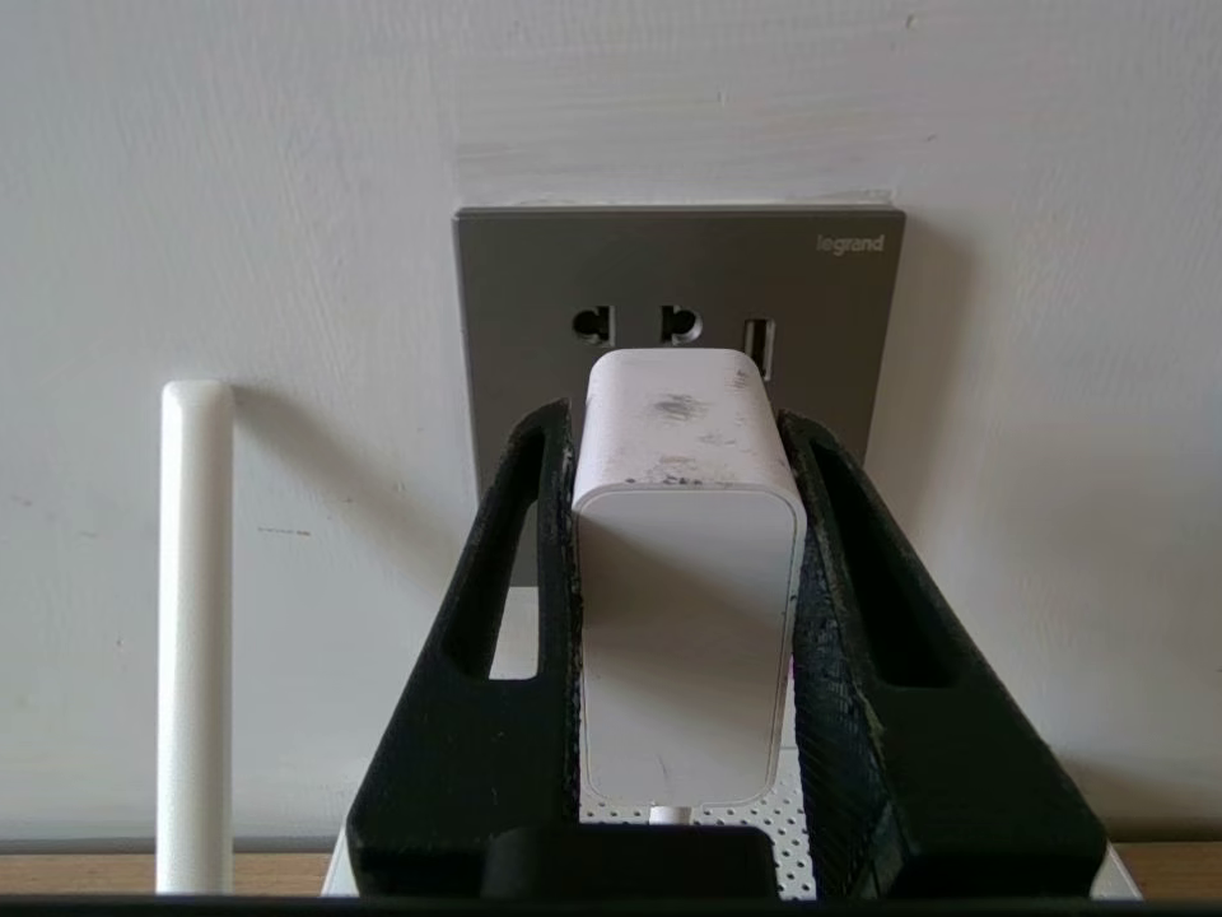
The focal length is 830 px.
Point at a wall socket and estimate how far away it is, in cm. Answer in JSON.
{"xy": [680, 275], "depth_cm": 15.8}
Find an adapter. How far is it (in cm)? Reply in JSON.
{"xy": [685, 562], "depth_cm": 10.4}
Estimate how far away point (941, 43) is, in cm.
14.6
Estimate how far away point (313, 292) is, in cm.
16.8
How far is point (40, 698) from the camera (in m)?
0.22
